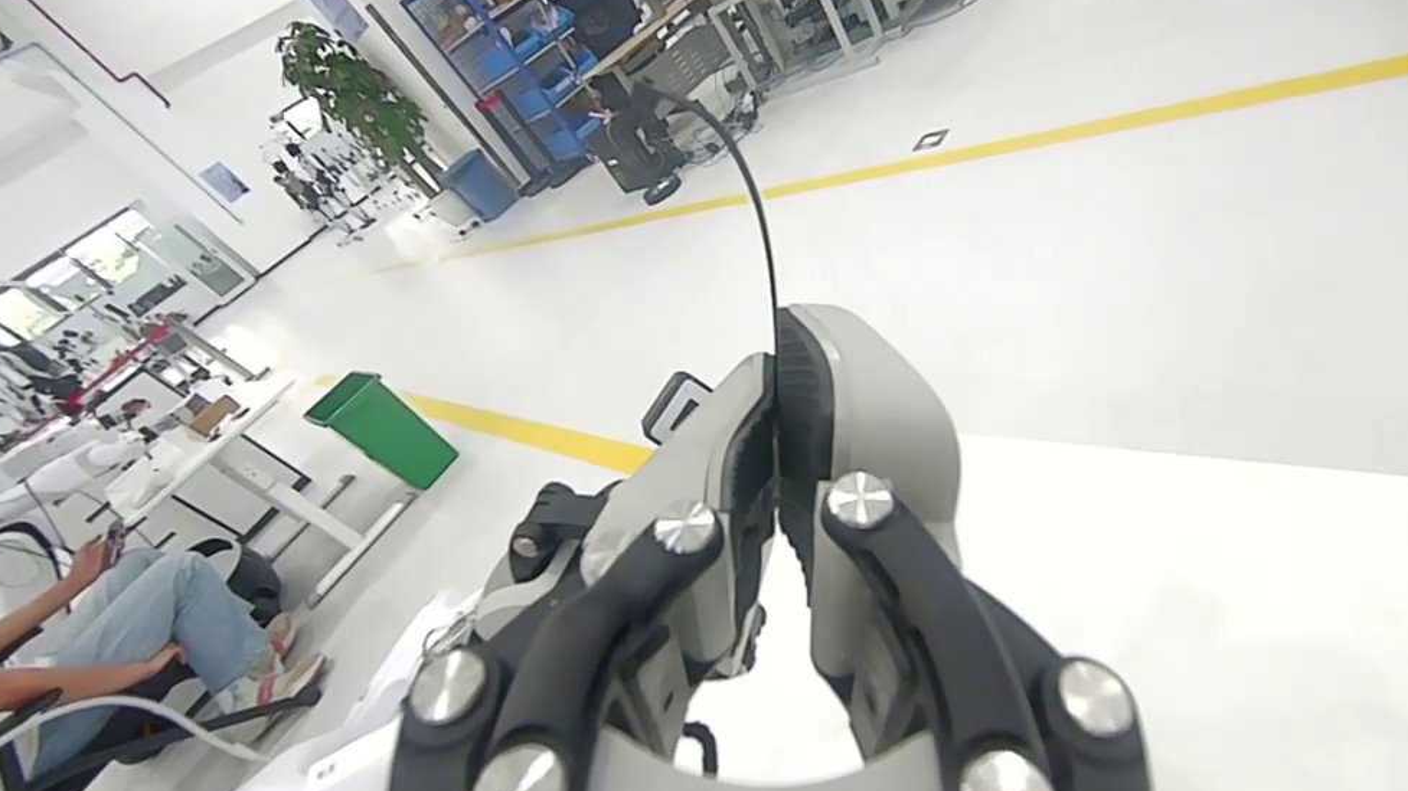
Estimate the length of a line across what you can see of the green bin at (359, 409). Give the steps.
Physical size ≈ 52.5 cm
Edge pixels: (331, 387), (432, 482)
Apparent size = √((432 − 331)² + (482 − 387)²) = 139 px
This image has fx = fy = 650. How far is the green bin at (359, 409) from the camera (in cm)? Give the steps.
Depth = focal length × physical size / apparent size = 650 × 52.5 / 139 = 245.5 cm
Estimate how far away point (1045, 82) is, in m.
2.438
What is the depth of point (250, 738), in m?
1.988
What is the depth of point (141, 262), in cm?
587.4
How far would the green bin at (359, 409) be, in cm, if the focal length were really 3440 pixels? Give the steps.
Depth = focal length × physical size / apparent size = 3440 × 52.5 / 139 = 1299.3 cm
